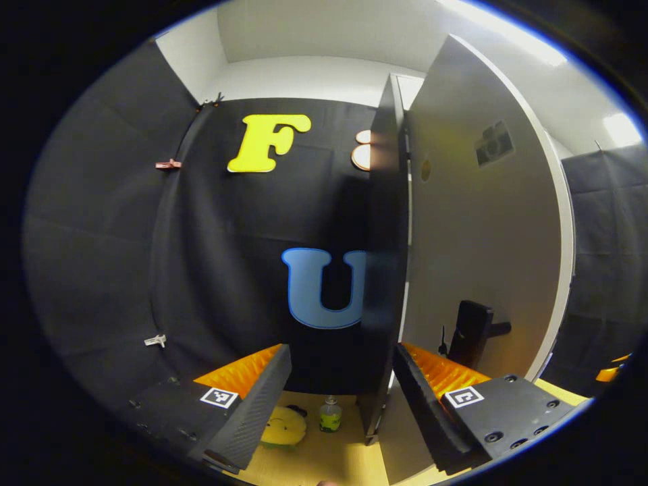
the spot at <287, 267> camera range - 66.7cm
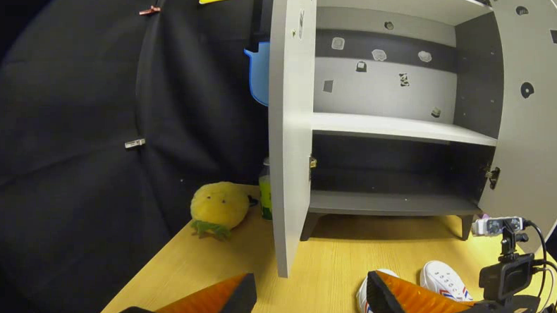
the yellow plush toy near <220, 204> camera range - 57.7cm
